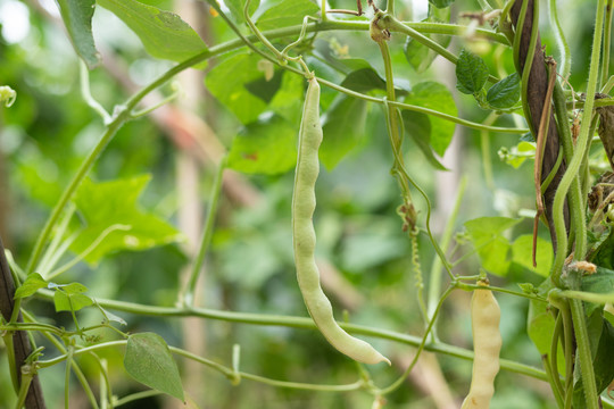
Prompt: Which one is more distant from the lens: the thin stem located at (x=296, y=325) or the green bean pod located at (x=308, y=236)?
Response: thin stem

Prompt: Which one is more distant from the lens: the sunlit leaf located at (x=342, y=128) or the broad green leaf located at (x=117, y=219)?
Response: broad green leaf

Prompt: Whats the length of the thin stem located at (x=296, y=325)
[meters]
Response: 0.273

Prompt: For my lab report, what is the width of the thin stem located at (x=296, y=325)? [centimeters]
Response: 0.4

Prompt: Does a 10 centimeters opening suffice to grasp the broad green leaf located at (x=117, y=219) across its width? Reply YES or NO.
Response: YES.

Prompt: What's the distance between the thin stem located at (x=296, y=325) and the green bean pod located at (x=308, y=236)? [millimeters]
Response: 102

